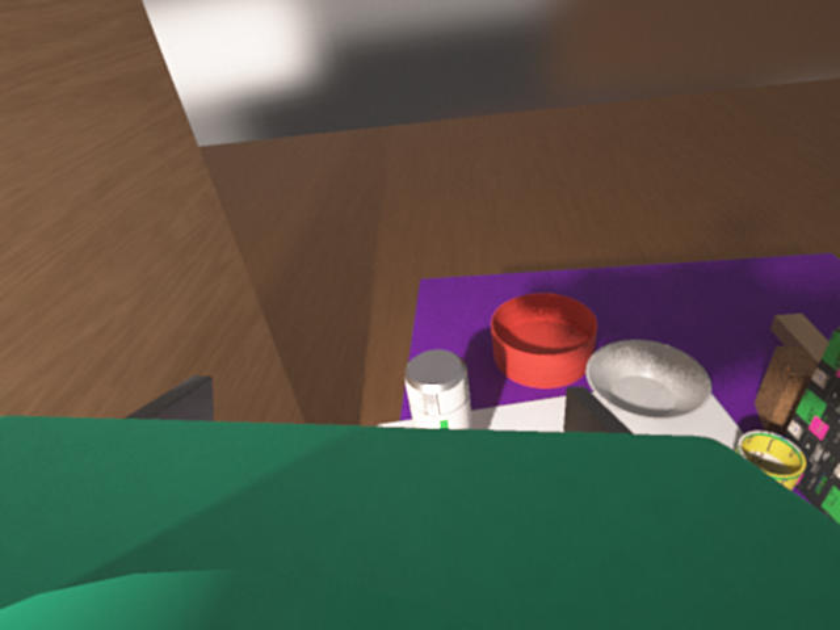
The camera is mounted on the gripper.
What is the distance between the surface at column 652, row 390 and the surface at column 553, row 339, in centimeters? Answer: Approximately 13 centimeters.
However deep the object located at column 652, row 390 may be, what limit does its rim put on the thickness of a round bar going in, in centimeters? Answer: Approximately 11 centimeters.
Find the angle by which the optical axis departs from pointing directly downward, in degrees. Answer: Approximately 54°.
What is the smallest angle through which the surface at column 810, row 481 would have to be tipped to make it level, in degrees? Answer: Approximately 90°.
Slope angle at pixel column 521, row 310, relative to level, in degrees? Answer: Approximately 88°.
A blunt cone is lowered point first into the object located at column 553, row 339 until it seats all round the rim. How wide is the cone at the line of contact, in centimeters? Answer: Approximately 12 centimeters.
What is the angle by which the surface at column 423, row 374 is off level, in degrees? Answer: Approximately 0°.
